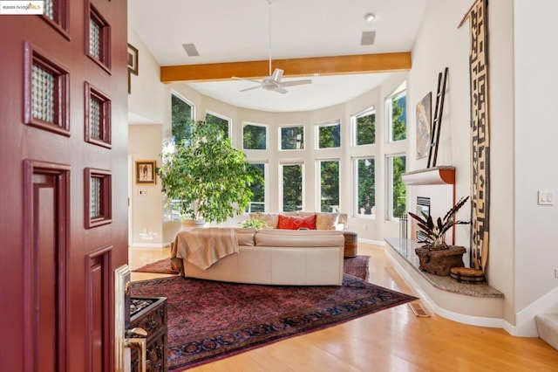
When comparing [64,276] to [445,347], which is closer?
[64,276]

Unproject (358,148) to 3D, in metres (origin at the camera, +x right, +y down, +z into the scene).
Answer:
(2.00, -0.95, 8.09)

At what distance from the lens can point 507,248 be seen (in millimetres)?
2844

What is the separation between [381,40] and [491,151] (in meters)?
3.45

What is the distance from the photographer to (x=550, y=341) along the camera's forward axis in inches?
101

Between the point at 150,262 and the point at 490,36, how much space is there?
18.6 ft

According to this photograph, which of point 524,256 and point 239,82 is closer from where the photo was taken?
point 524,256

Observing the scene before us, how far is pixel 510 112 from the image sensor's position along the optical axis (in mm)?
2797

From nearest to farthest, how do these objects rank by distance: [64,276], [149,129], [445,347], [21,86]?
[21,86] < [64,276] < [445,347] < [149,129]

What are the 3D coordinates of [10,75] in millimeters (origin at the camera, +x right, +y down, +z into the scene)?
(-354, -146, 426)

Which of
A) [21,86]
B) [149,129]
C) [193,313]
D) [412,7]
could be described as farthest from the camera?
[149,129]

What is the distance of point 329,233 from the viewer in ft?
13.7

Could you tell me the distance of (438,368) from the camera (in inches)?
89.2

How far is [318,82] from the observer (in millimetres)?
7105

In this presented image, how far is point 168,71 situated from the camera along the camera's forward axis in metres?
6.68

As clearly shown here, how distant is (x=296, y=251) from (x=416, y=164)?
300cm

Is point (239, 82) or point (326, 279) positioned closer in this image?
point (326, 279)

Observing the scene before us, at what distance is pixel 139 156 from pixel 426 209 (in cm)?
568

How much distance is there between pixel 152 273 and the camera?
4.87 m

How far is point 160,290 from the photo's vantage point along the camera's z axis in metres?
4.05

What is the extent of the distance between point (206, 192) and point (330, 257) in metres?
3.43

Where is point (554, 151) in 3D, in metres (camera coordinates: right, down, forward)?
(2.37, -0.30, 2.78)

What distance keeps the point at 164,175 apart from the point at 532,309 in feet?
20.0
